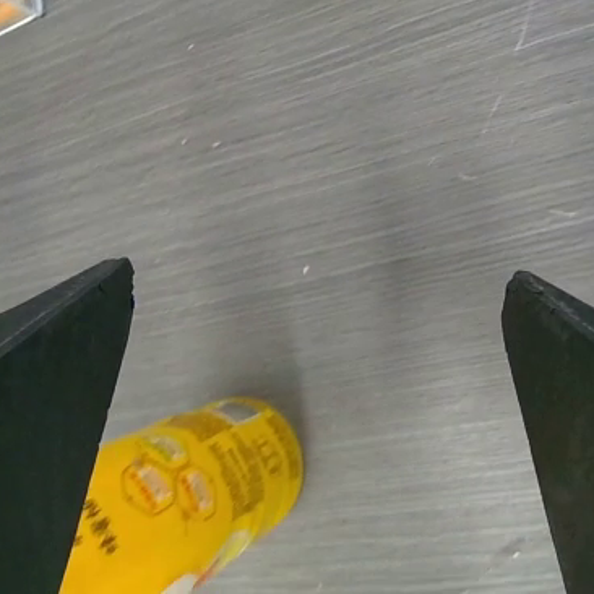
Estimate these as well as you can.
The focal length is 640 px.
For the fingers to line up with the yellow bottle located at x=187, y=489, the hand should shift 0.049 m to the left.
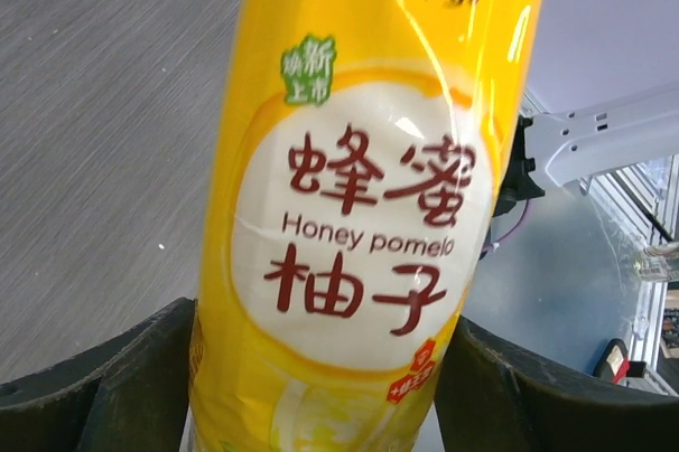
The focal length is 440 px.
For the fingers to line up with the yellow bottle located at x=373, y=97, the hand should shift 0.013 m to the right.
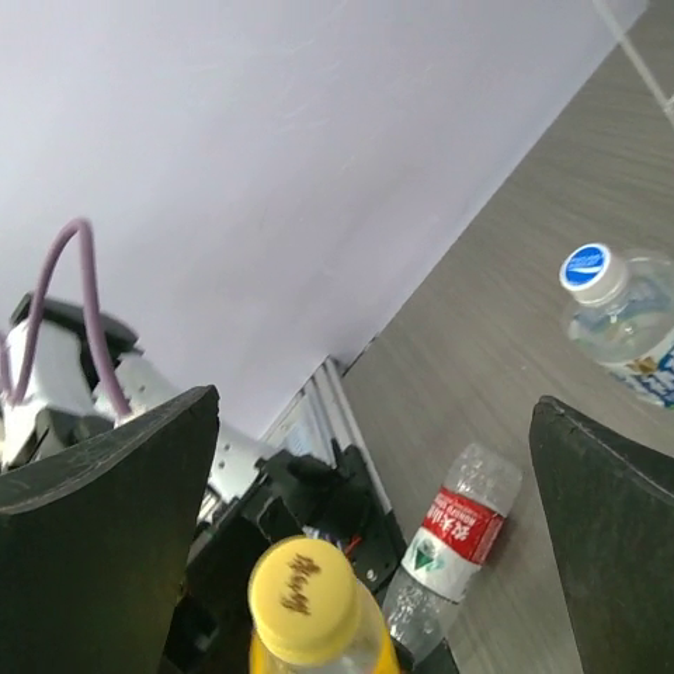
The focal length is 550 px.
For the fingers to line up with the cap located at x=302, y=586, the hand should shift 0.018 m to the left.
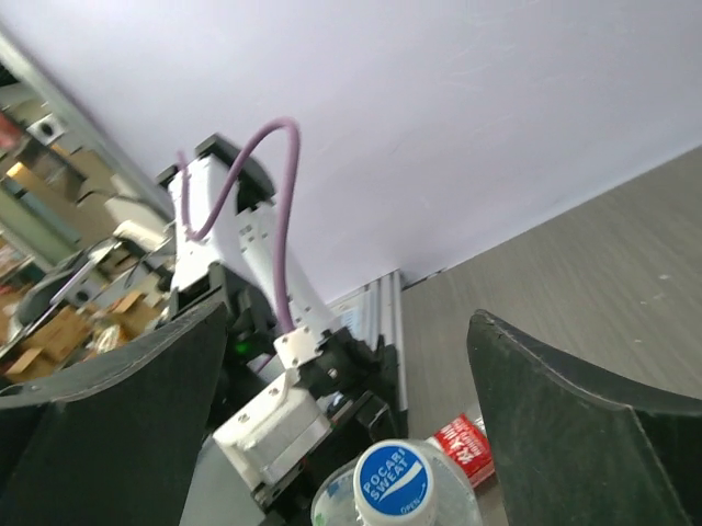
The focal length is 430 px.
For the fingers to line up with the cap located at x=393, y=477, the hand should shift 0.017 m to the right.
